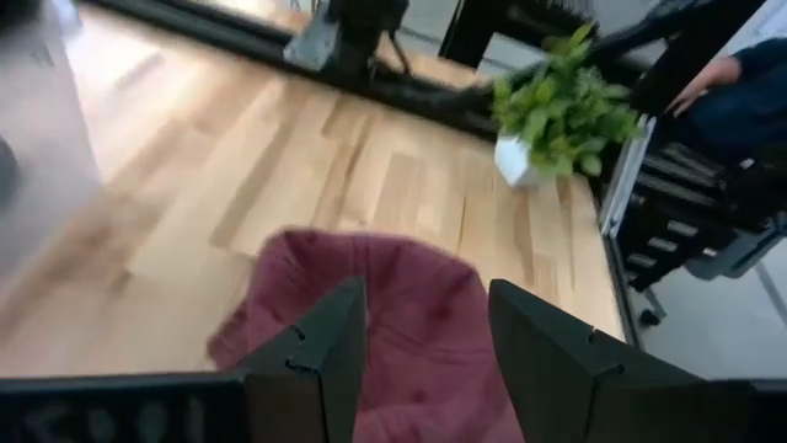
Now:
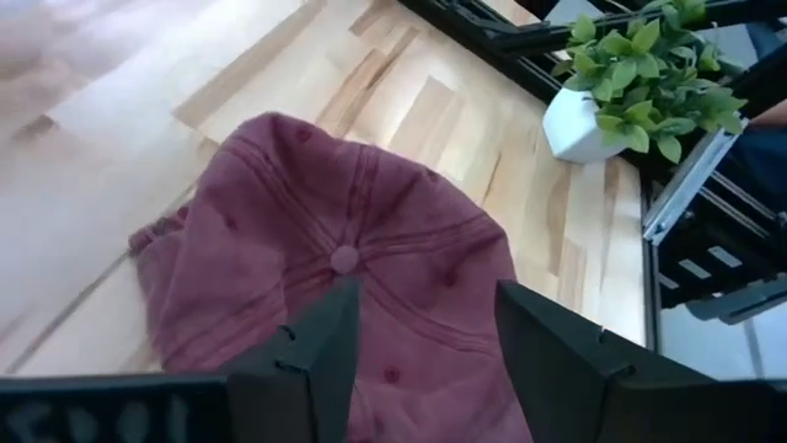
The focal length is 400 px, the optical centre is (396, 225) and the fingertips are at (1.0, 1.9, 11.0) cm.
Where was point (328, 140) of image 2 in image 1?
[330, 237]
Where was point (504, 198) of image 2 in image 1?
[476, 235]
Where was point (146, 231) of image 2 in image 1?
[219, 335]
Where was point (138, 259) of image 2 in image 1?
[217, 357]
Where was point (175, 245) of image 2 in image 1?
[244, 342]
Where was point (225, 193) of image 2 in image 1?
[269, 296]
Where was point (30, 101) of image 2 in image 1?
[111, 263]
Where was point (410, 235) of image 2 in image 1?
[405, 290]
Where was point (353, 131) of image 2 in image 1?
[343, 215]
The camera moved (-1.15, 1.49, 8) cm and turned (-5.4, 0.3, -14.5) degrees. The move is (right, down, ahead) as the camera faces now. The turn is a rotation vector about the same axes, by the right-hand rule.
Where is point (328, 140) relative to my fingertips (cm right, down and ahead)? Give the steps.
Match in image 1: (330, 237)
Lens distortion: small
With the camera's turn undone = (330, 237) rotated by (5.4, -0.3, 14.5) degrees = (331, 182)
Disparity in y = 182 − 140 = 42 px
Pixels from centre = 182 − 225 = -43 px
Depth = (focal length × move down − pixels from centre × move ahead) ÷ disparity = (400 × 1.49 − (-43) × 8) ÷ 42 = (596 − (-344)) ÷ 42 = 940 ÷ 42 = 22.4 cm
Right of the camera = (x − centre x) × depth ÷ focal length = (328 − 396) × 22.4 ÷ 400 = -3.8 cm
Down from the camera = (y − centre y) × depth ÷ focal length = (140 − 225) × 22.4 ÷ 400 = -4.8 cm
Offset = (right, down, depth) − fingertips = (-3.8, -4.8, 22.4) − (1.0, 1.9, 11.0) = (-4.8, -6.7, 11.4) cm
Between the fingers? no
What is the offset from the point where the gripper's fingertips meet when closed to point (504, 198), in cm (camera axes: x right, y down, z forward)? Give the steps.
Match in image 1: (476, 235)
Lens distortion: small
With the camera's turn undone = (476, 235) rotated by (5.4, -0.3, 14.5) degrees = (474, 217)
Disparity in x = 474 − 504 = -30 px
Pixels from centre = 474 − 396 = 78 px
Depth = (focal length × move right − pixels from centre × move ahead) ÷ disparity = (400 × (-1.15) − 78 × 8) ÷ (-30) = (-460 − 624) ÷ (-30) = -1084 ÷ (-30) = 36.1 cm
Right of the camera = (x − centre x) × depth ÷ focal length = (504 − 396) × 36.1 ÷ 400 = 9.7 cm
Down from the camera = (y − centre y) × depth ÷ focal length = (198 − 225) × 36.1 ÷ 400 = -2.4 cm
Offset = (right, down, depth) − fingertips = (9.7, -2.4, 36.1) − (1.0, 1.9, 11.0) = (8.7, -4.3, 25.1) cm
Between the fingers? no
